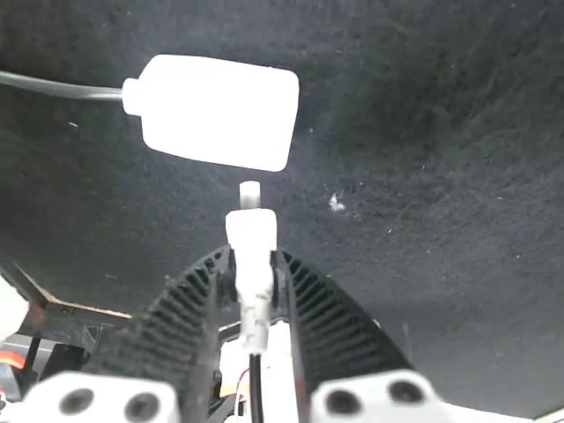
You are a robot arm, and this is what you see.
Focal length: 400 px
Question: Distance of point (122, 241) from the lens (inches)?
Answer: 7.6

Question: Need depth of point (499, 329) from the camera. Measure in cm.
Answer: 24.6

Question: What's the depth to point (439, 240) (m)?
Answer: 0.189

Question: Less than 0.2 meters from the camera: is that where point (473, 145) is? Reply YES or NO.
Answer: YES

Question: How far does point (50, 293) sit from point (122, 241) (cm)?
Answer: 7.0

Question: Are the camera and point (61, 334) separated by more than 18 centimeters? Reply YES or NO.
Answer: YES

